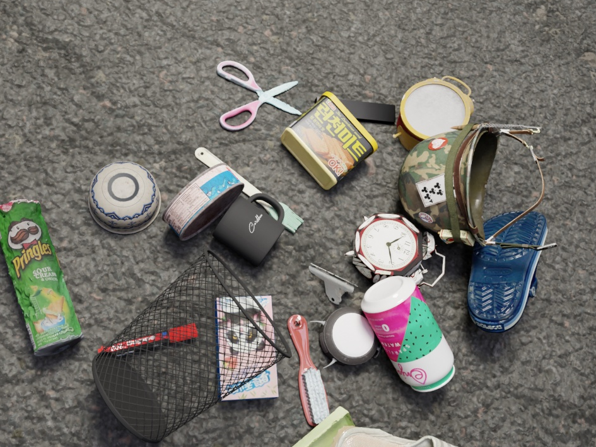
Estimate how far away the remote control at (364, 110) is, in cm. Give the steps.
Edges: (341, 101), (395, 108)
Physical size parallel to the image plane: about 9.9 cm
Size in the image = sqrt((395 - 341)^2 + (108 - 101)^2) = 54 px
Focal length: about 580 px
Distance from the camera = focal length * physical size / size in the image = 580 * 9.9 / 54 = 106.3 cm
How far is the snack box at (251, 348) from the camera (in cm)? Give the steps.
Edges: (245, 296), (249, 399)
Physical size parallel to the image plane: about 15.7 cm
Size in the image = sqrt((249 - 245)^2 + (399 - 296)^2) = 103 px
Distance from the camera = focal length * physical size / size in the image = 580 * 15.7 / 103 = 88.4 cm
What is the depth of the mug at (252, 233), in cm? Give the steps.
Edges: (271, 197), (234, 251)
Physical size parallel to the image plane: about 10.4 cm
Size in the image = sqrt((271 - 234)^2 + (251 - 197)^2) = 65 px
Distance from the camera = focal length * physical size / size in the image = 580 * 10.4 / 65 = 92.8 cm
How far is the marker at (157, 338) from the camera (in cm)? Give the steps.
Edges: (98, 352), (196, 327)
Physical size parallel to the image plane: about 15.1 cm
Size in the image = sqrt((196 - 98)^2 + (352 - 327)^2) = 101 px
Distance from the camera = focal length * physical size / size in the image = 580 * 15.1 / 101 = 86.7 cm
